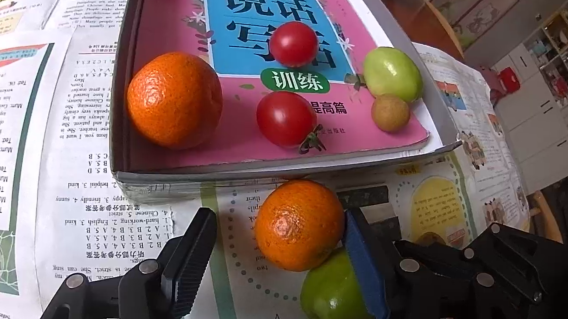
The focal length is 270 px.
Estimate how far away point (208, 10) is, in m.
0.175
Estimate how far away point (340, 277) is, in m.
0.101
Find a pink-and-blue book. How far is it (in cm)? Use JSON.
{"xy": [253, 21], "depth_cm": 18.7}
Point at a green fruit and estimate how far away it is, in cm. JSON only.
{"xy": [393, 73], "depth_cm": 17.3}
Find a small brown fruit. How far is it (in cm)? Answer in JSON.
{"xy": [390, 113], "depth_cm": 16.8}
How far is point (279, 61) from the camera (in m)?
0.166
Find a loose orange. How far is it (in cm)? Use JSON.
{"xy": [299, 224], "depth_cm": 9.9}
